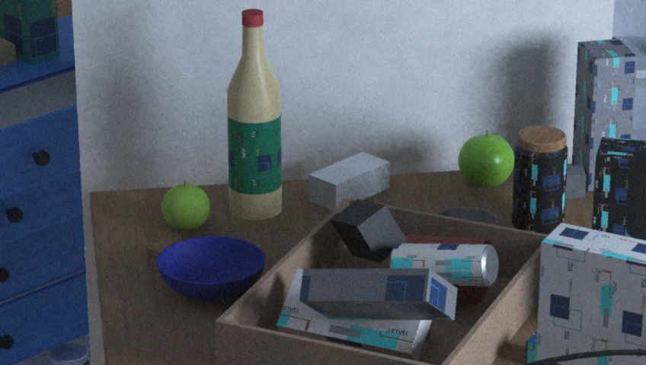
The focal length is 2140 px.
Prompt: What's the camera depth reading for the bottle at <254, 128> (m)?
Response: about 2.99m

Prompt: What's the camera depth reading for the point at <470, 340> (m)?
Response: about 2.57m

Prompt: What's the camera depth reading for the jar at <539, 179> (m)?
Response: about 2.96m

